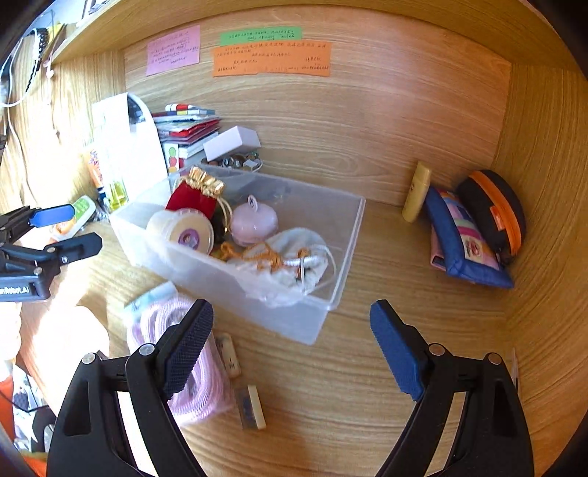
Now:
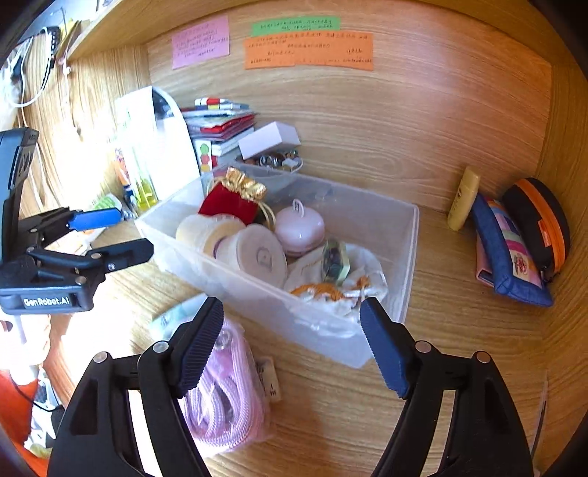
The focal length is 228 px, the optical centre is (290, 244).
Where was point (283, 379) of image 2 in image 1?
[242, 356]
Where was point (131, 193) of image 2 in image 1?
[104, 195]
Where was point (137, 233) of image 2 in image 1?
[112, 232]
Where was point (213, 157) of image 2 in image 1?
[180, 159]
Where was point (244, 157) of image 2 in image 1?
[209, 159]
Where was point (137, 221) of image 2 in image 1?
[110, 220]
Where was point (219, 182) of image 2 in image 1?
[183, 181]
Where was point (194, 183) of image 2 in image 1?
[162, 183]
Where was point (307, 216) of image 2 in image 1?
[261, 210]
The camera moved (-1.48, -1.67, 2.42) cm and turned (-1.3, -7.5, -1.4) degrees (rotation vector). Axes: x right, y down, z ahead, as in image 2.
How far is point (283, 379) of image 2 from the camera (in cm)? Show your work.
In image 1: (242, 356)
Lens distortion: too large to triangulate
Estimated depth ≈ 16.2 cm
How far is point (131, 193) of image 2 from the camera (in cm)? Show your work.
In image 1: (104, 195)
Lens distortion: too large to triangulate
Estimated depth ≈ 39.3 cm
